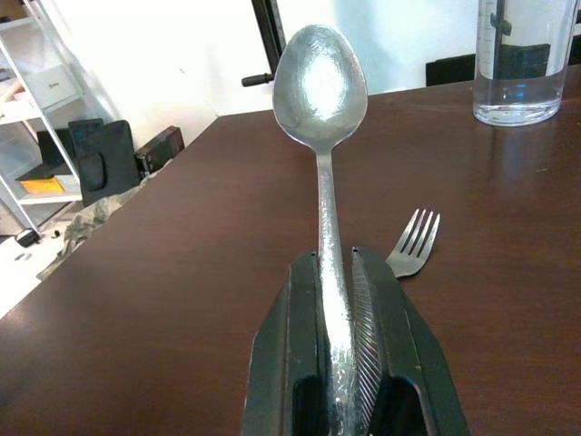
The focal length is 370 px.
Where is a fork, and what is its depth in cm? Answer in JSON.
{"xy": [414, 242], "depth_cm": 23.8}
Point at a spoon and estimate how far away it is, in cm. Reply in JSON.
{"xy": [320, 85], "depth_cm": 15.1}
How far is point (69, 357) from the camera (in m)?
0.23
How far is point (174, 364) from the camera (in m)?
0.21
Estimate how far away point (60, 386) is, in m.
0.21
